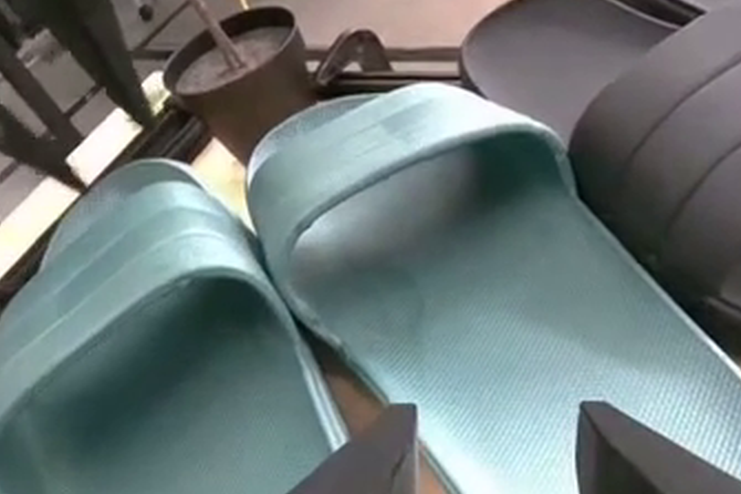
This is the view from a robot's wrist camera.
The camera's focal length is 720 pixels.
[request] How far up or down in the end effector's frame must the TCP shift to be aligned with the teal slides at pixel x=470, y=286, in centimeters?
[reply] It's 2.0 centimeters down.
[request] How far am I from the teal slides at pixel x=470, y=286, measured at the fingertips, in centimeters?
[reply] Distance is 12.8 centimeters.
